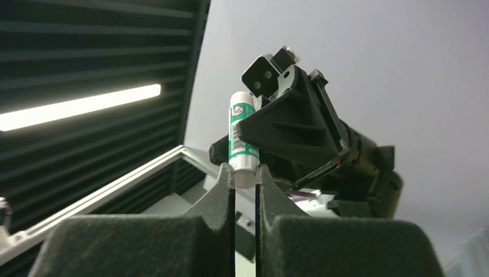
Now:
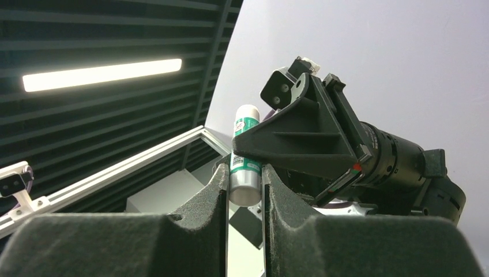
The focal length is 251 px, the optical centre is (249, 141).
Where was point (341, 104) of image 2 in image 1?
moved
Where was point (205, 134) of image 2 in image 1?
[185, 153]
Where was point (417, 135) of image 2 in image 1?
[378, 129]
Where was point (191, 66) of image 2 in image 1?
[170, 90]
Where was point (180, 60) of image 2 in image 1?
[159, 85]
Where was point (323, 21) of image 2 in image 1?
[279, 35]
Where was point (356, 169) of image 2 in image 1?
moved
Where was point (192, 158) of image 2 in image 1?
[181, 182]
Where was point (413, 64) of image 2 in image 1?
[363, 65]
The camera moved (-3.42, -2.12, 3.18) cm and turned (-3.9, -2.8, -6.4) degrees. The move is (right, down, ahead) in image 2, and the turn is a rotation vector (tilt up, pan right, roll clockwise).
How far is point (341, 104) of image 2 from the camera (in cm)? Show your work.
In image 1: it moved, so can't triangulate
Depth by eye: about 20.3 cm
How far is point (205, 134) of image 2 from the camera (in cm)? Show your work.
In image 1: (185, 153)
Lens distortion: small
Without the rotation = (185, 153) rotated by (3.9, 2.8, 6.4) degrees = (198, 129)
Shift in x = 198 - 205 = -7 px, too small to triangulate
Depth by eye: about 97.4 cm
